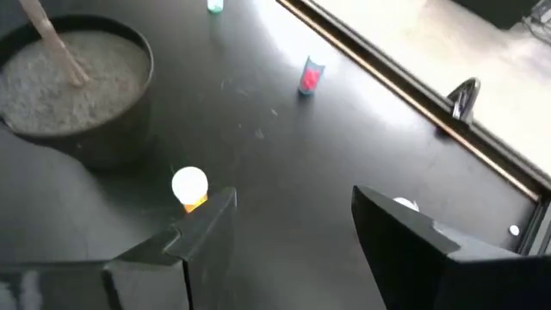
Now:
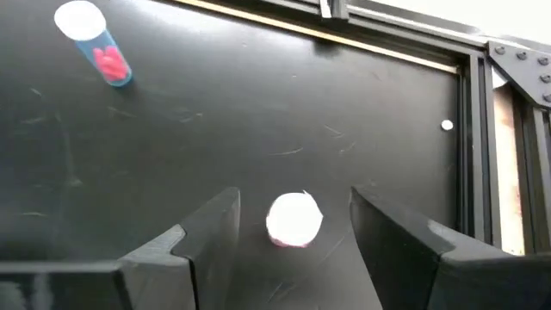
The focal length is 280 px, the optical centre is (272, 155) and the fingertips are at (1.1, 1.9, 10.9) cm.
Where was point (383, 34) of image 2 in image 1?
[493, 148]
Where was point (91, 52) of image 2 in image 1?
[306, 67]
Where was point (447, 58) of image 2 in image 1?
[533, 186]
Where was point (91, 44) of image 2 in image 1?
[315, 65]
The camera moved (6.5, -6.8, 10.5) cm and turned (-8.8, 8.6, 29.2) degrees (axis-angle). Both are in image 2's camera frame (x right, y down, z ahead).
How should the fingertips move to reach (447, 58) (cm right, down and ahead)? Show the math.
Match in image 1: (533, 186)
Lens distortion: small
Without the rotation = (533, 186) rotated by (8.8, -8.6, -29.2) degrees = (445, 34)
Shift in y = 34 - 58 = -24 px
Pixels from centre = 34 - 155 = -121 px
Depth = (focal length * move down - pixels from centre * move ahead) / shift = (280 * (-6.8) - (-121) * 10.5) / (-24) = (-1904 - (-1270.5)) / (-24) = -633.5 / (-24) = 26.4 cm
Right of the camera ~ 16.7 cm
Down from the camera ~ -9.3 cm
From the fingertips = (right, down, depth) - fingertips = (16.7, -9.3, 26.4) - (1.1, 1.9, 10.9) = (15.6, -11.2, 15.5) cm
Between the fingers? no
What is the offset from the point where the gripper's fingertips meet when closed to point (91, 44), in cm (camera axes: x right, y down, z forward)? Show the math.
Match in image 1: (315, 65)
Lens distortion: small
Without the rotation = (315, 65) rotated by (8.8, -8.6, -29.2) degrees = (212, 17)
Shift in x = 212 - 91 = 121 px
Pixels from centre = 212 - 272 = -60 px
Depth = (focal length * move right - pixels from centre * move ahead) / shift = (280 * 6.5 - (-60) * 10.5) / 121 = (1820 - (-630)) / 121 = 2450 / 121 = 20.2 cm
Right of the camera ~ -13.2 cm
Down from the camera ~ -8.1 cm
From the fingertips = (right, down, depth) - fingertips = (-13.2, -8.1, 20.2) - (1.1, 1.9, 10.9) = (-14.3, -10.0, 9.3) cm
Between the fingers? no
